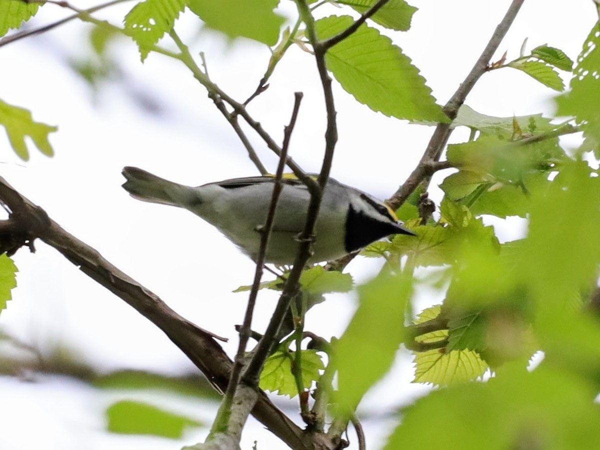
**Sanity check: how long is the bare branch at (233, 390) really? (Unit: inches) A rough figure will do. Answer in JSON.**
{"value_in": 7}

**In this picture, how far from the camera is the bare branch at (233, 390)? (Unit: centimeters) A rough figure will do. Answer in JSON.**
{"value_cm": 47}

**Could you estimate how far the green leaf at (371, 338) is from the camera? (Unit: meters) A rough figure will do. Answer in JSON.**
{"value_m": 0.31}

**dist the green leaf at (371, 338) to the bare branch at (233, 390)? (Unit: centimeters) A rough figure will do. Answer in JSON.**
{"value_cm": 17}

